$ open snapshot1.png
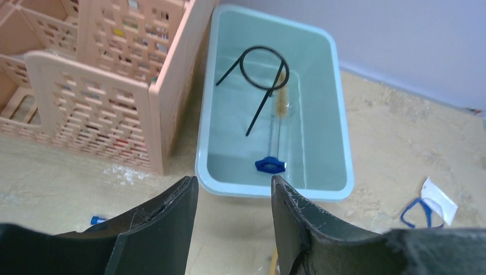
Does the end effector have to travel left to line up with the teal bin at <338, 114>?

No.

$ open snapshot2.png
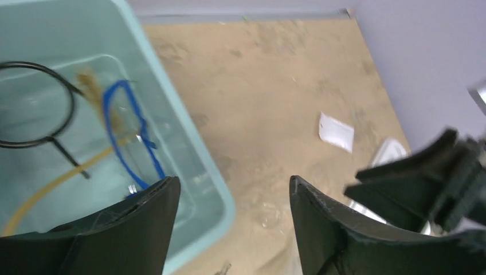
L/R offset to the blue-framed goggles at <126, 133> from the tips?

158mm left.

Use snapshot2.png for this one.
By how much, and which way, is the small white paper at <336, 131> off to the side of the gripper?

205mm right.

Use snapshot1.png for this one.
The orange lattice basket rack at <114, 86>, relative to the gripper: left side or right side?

Left.

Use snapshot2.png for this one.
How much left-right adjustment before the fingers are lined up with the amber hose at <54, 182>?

239mm left.

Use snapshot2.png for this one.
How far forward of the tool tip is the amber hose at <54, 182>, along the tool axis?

89mm.

